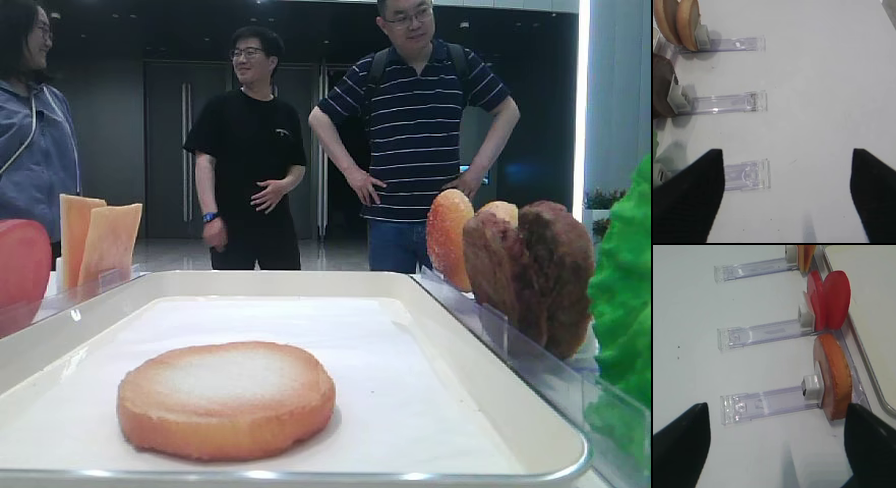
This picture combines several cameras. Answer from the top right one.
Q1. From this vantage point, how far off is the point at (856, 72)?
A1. 0.424 m.

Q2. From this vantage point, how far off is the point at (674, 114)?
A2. 0.356 m.

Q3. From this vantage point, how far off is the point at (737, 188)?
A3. 0.308 m.

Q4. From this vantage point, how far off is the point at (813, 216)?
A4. 0.291 m.

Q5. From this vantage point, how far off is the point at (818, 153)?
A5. 0.334 m.

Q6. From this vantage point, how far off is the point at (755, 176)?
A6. 0.317 m.

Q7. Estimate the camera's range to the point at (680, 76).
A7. 0.414 m.

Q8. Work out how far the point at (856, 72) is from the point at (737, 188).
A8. 0.277 m.

